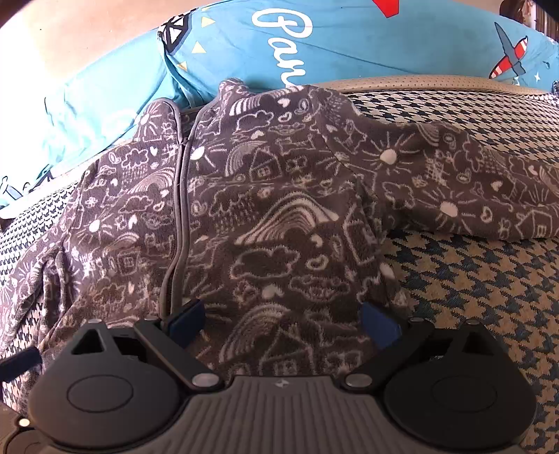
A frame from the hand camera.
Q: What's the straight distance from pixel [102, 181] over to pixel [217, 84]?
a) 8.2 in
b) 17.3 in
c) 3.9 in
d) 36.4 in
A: a)
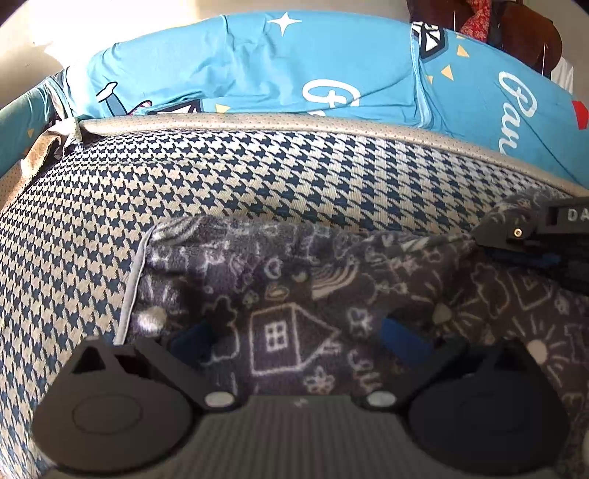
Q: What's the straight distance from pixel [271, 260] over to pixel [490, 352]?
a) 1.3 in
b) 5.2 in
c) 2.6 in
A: b)
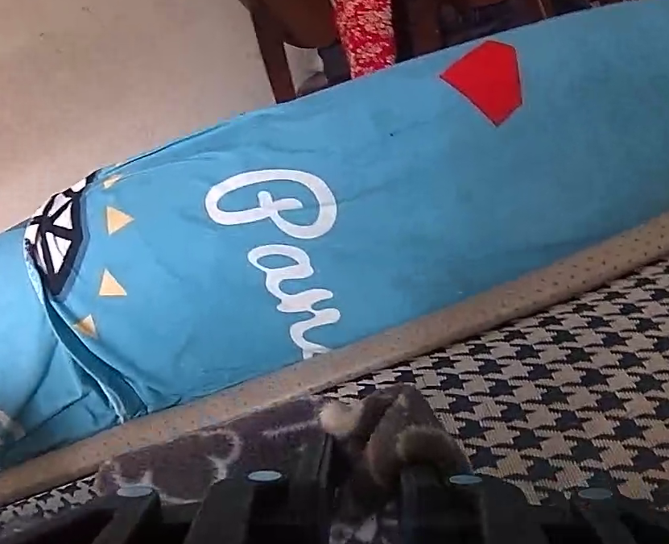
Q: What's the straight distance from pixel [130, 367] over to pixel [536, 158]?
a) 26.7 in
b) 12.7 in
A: b)
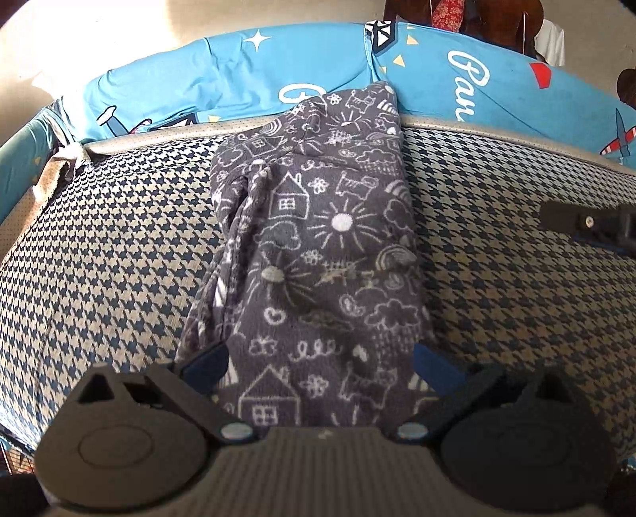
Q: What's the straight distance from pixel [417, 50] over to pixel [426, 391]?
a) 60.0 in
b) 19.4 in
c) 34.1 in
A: b)
